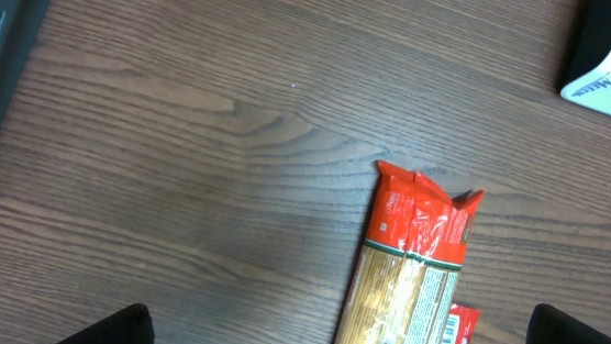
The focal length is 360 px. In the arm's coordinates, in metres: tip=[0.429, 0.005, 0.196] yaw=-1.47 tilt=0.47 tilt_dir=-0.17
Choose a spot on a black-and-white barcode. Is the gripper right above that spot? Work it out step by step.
Black-and-white barcode: pixel (454, 319)
Where the gripper would land: (298, 239)
Error right in the image ≈ 0.133 m
Error up in the image ≈ -0.069 m
Image right, in the arm's axes = (cos(yaw), sin(yaw)) = (cos(-1.47), sin(-1.47)) = (0.101, -0.995)
Image up, in the arm's axes = (-sin(yaw), cos(yaw)) = (0.995, 0.101)
Move = error right · image right + error up · image up = 0.133 · (0.101, -0.995) + (-0.069) · (0.995, 0.101) = (-0.055, -0.139) m
Target = tip + move = (0.429, 0.005) + (-0.055, -0.139) = (0.374, -0.134) m
Length of the move = √((-0.055)² + (-0.139)²) = 0.149 m
Lined up (within 0.02 m)? 0.149 ≥ 0.02, so no
